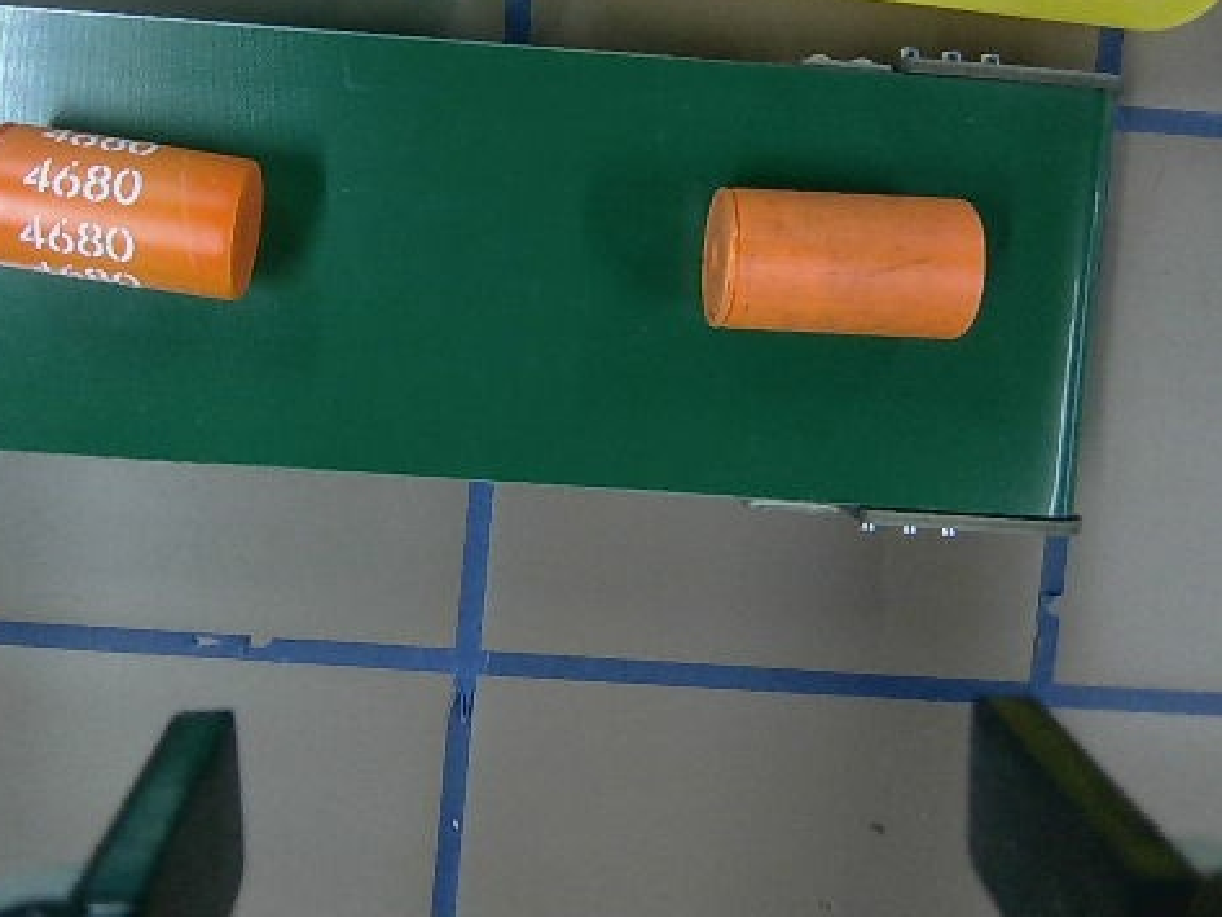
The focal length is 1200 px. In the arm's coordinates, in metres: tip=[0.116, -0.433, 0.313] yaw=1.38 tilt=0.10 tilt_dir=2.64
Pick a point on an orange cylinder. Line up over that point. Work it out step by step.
Orange cylinder: at (91, 205)
Spot straight below the gripper: (522, 454)
Offset right in the image ~ -0.135 m
Offset up in the image ~ 0.085 m
Image right, in the arm's axes = (cos(yaw), sin(yaw)) = (cos(1.38), sin(1.38)) = (0.190, 0.982)
Image up, in the arm's axes = (-sin(yaw), cos(yaw)) = (-0.982, 0.190)
Move = offset right * image right + offset up * image up = -0.135 * (0.190, 0.982) + 0.085 * (-0.982, 0.190) = (-0.109, -0.116) m
Target = tip + move = (0.116, -0.433) + (-0.109, -0.116) = (0.007, -0.549) m
Distance to move = sqrt((-0.109)**2 + (-0.116)**2) = 0.159 m
Lined up already (within 0.02 m)? 0.159 >= 0.02, so no
